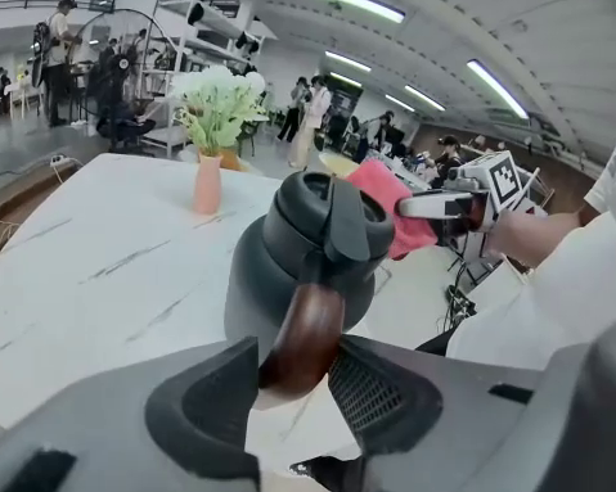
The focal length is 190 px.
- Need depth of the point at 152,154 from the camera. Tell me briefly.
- Looking through the camera, the point at 152,154 is about 1774mm away.
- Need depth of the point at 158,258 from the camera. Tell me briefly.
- Looking through the camera, the point at 158,258 is about 267mm away.
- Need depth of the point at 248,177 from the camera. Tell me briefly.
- Looking through the camera, the point at 248,177 is about 592mm away.
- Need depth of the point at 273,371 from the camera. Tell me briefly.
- Looking through the camera, the point at 273,371 is about 81mm away.
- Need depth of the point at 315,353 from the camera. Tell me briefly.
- Looking through the camera, the point at 315,353 is about 79mm away.
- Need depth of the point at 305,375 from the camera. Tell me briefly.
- Looking through the camera, the point at 305,375 is about 79mm away.
